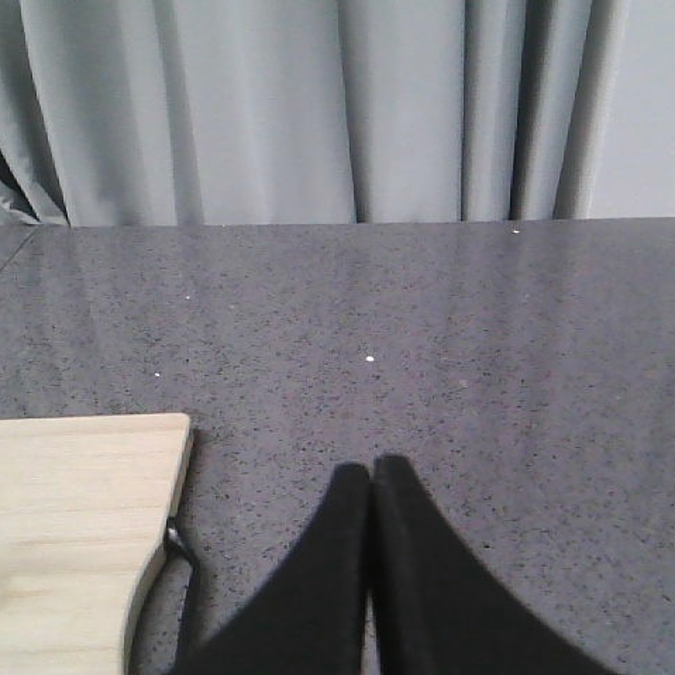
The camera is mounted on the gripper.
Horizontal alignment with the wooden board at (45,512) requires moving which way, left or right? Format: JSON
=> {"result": "left"}
